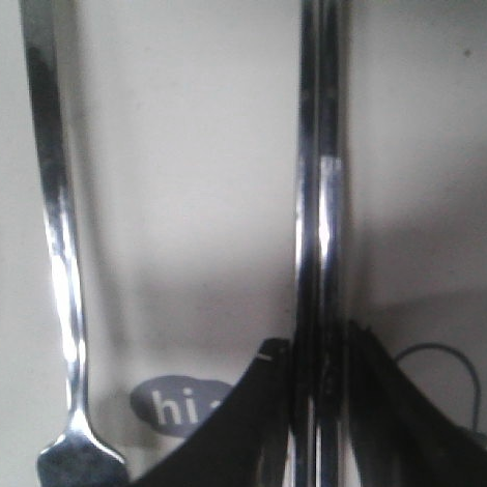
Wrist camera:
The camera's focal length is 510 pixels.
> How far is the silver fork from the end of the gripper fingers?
0.063m
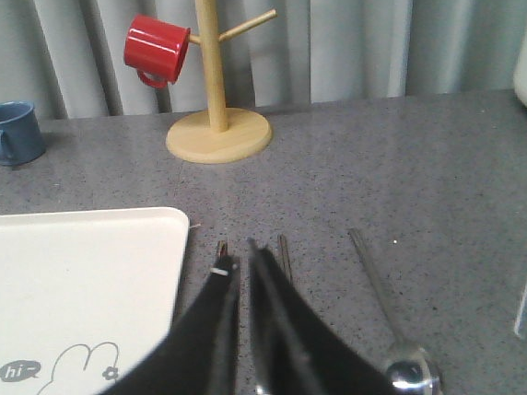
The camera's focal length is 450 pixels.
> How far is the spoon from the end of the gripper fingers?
0.256m
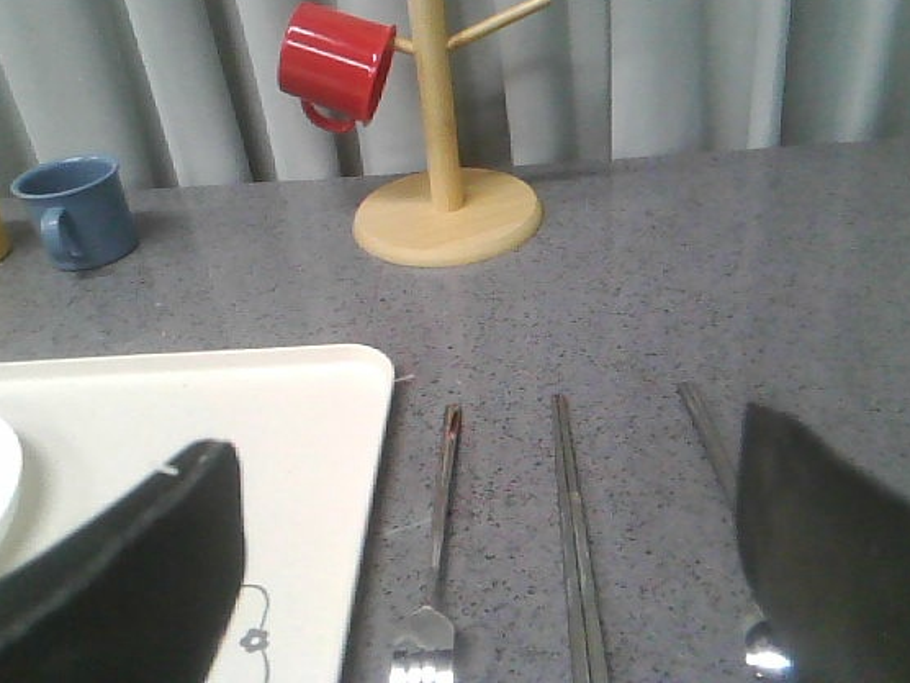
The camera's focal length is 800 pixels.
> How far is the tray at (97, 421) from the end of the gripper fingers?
0.410m
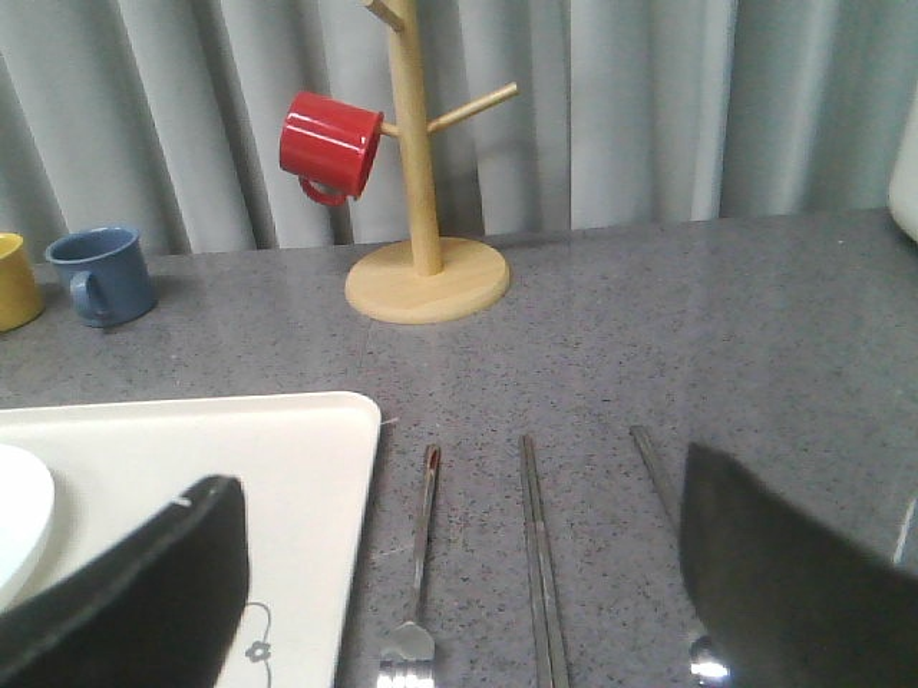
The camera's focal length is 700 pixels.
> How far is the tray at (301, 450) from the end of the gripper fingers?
0.352m
